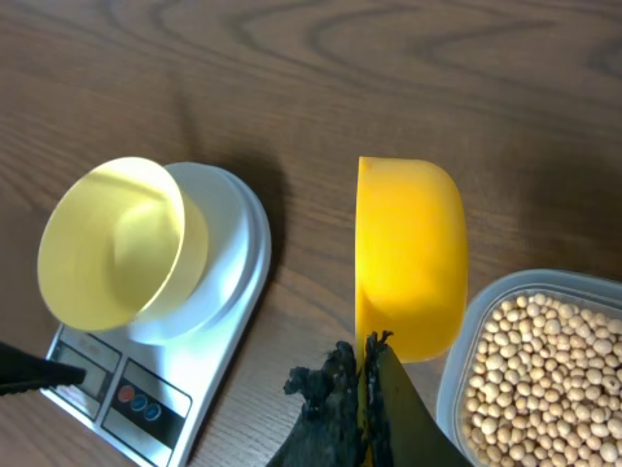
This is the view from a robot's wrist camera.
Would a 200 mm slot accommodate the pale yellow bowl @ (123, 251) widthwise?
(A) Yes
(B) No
A
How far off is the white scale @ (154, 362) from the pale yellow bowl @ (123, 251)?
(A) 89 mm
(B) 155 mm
A
